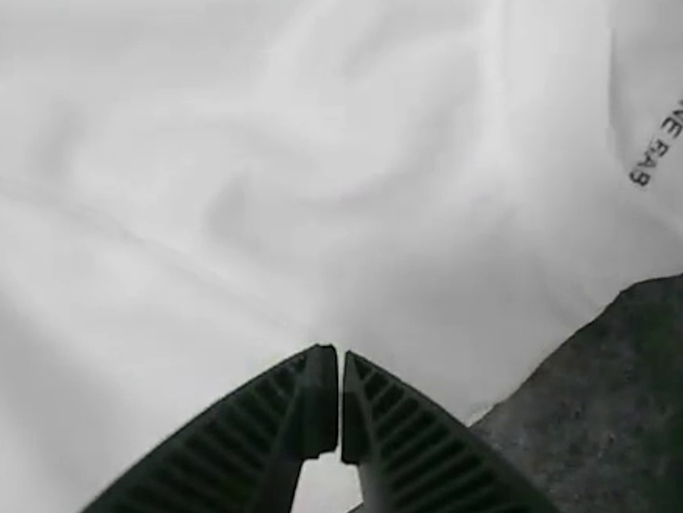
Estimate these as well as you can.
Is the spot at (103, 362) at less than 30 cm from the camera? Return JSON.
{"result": true}
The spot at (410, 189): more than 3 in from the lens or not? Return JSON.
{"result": true}
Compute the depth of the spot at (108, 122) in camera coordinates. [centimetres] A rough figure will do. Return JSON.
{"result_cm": 15}
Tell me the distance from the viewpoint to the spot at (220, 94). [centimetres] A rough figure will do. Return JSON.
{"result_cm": 15}
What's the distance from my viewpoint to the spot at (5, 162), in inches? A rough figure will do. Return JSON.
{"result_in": 6}
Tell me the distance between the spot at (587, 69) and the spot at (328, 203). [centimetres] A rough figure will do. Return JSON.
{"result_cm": 6}
